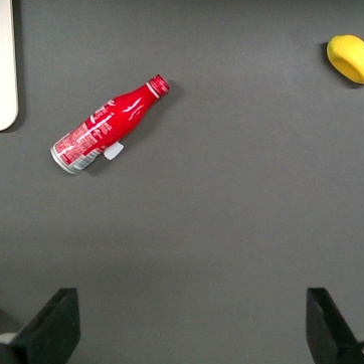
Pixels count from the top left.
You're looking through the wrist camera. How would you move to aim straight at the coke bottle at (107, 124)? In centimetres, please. left by 13.8, up by 5.5
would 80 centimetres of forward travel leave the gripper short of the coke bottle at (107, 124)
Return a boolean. False
